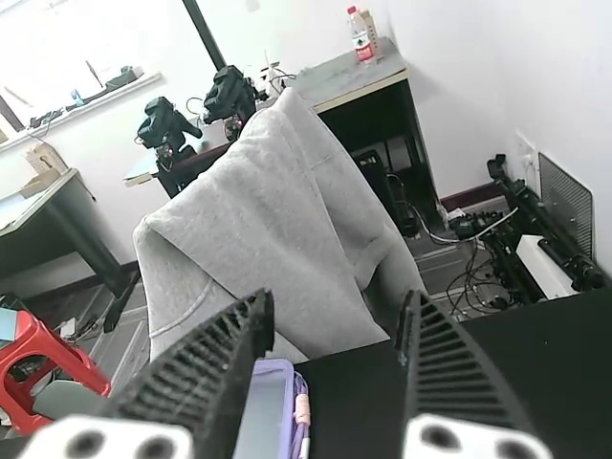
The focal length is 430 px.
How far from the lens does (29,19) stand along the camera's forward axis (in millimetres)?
2066

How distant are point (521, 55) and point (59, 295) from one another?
9.333 feet

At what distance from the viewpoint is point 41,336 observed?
1619mm

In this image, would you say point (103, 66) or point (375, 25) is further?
point (103, 66)

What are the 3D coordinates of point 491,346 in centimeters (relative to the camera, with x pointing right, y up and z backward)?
(19.8, -12.6, -45.1)

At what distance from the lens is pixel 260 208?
521 millimetres

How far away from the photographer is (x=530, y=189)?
127.8 centimetres

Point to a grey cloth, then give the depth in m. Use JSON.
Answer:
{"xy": [269, 220], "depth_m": 0.528}

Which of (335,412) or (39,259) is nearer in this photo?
(335,412)

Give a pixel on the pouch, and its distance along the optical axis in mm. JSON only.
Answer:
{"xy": [273, 412], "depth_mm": 483}

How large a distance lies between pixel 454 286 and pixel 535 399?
106.8cm

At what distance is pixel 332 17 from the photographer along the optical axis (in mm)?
1722

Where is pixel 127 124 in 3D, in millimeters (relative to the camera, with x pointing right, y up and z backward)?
(-925, 536, -2321)

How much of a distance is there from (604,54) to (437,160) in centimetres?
90.4

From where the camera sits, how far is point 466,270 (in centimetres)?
145.0

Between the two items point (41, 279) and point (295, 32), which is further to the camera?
point (41, 279)

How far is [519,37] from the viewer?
3.385ft

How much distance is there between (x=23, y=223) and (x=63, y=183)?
0.315 m

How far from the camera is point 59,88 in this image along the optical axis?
7.497 ft
